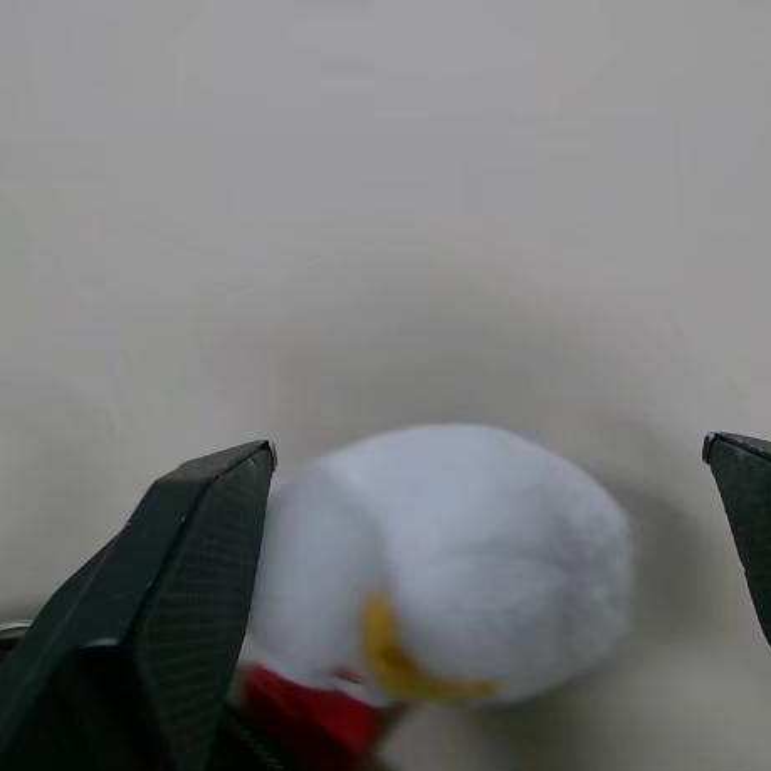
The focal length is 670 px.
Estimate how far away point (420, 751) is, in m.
0.117
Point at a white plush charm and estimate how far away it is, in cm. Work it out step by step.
Position in the image: (452, 555)
Endpoints: (440, 425), (440, 702)
Apparent size = 702 - 425 = 277 px
Real size ≈ 4.4 cm
Distance from the camera = focal length × real size / apparent size = 670 × 4.4 / 277 = 10.6 cm
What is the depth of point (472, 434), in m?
0.113
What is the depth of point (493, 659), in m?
0.097
